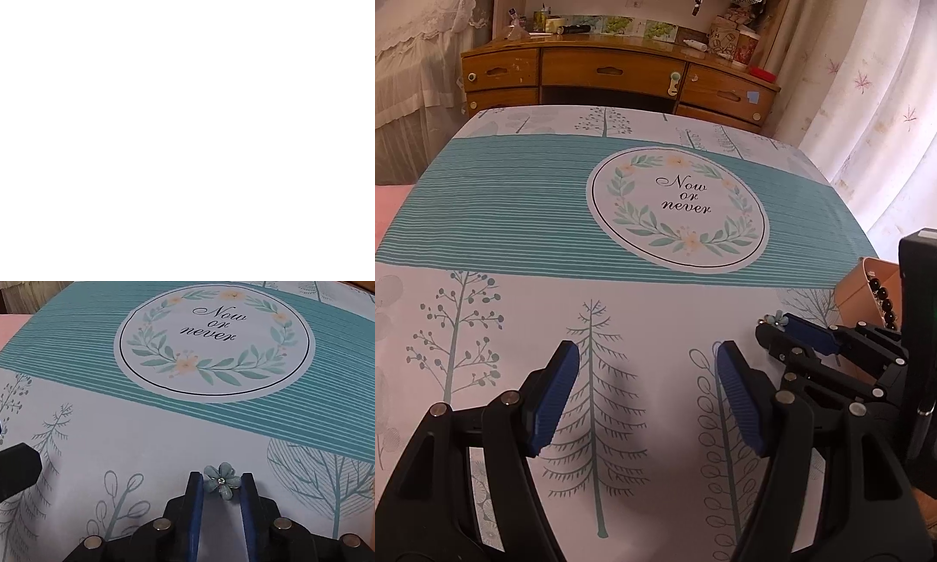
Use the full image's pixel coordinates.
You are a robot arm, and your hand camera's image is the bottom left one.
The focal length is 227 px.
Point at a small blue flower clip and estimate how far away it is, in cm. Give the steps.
Position in the image: (222, 485)
Endpoints: (222, 463), (222, 498)
Span in pixels = 498 - 463 = 35 px
Actual span: about 2.0 cm
Distance from the camera = focal length * actual span / span in pixels = 227 * 2.0 / 35 = 13.0 cm
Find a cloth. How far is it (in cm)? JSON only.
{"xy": [340, 364], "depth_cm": 19.0}
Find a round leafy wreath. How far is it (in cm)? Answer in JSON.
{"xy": [215, 340], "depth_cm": 20.0}
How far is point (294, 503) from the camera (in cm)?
12.5
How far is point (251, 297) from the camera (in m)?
0.25
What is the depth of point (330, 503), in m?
0.12
